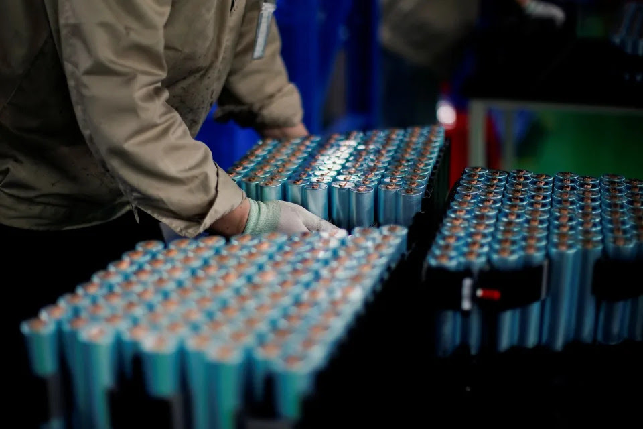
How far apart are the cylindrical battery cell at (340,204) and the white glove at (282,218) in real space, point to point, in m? The distance is about 0.09m.
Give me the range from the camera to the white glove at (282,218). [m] Estimated at 1.54m.
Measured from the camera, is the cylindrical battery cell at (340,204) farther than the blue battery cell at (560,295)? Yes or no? Yes
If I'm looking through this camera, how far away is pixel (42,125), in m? Pixel (42,125) sits about 1.59m away.
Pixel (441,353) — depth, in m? It's 1.35m away.
